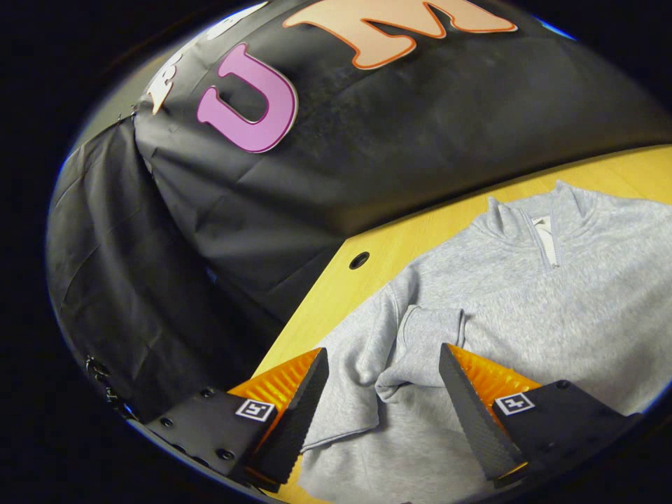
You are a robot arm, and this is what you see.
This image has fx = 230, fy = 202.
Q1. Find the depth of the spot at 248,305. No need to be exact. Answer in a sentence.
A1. The camera is separated from the spot at 248,305 by 75 centimetres.

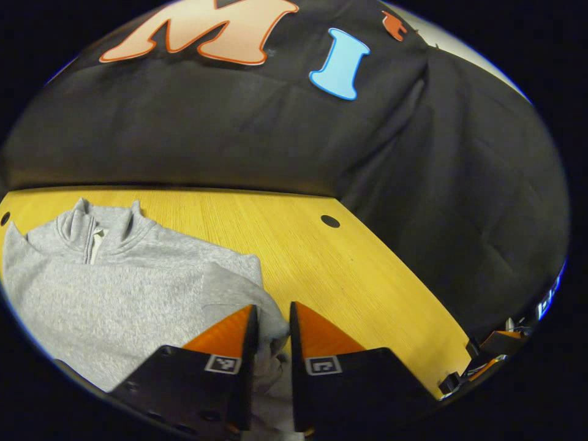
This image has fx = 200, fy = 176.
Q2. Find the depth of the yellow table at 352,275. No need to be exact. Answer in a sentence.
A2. The camera is separated from the yellow table at 352,275 by 33 centimetres.

